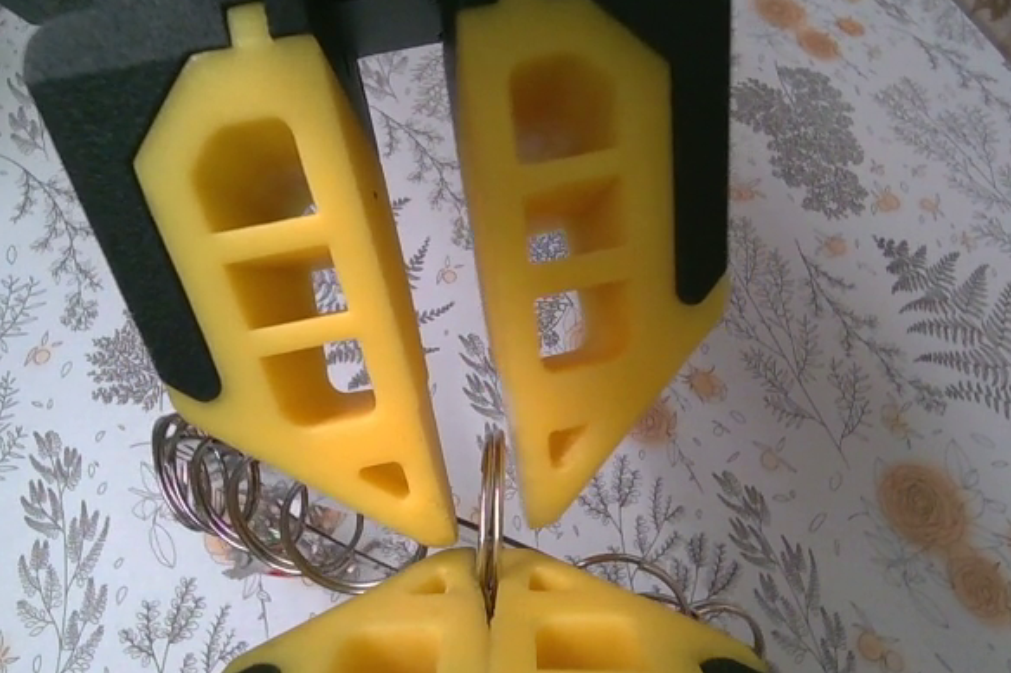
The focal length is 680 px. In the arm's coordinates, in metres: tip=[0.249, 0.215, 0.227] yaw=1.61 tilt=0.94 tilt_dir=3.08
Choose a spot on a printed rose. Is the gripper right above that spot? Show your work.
Printed rose: pixel (918, 495)
Where the gripper would land: (420, 656)
Error right in the image ≈ 0.247 m
Error up in the image ≈ 0.068 m
Image right, in the arm's axes = (cos(yaw), sin(yaw)) = (cos(1.61), sin(1.61)) = (-0.039, 0.999)
Image up, in the arm's axes = (-sin(yaw), cos(yaw)) = (-0.999, -0.039)
Move = error right · image right + error up · image up = 0.247 · (-0.039, 0.999) + 0.068 · (-0.999, -0.039) = (-0.078, 0.244) m
New position = tip + move = (0.249, 0.215) + (-0.078, 0.244) = (0.171, 0.459) m
Length of the move = √((-0.078)² + 0.244²) = 0.256 m
Lined up (within 0.02 m)? 0.256 ≥ 0.02, so no
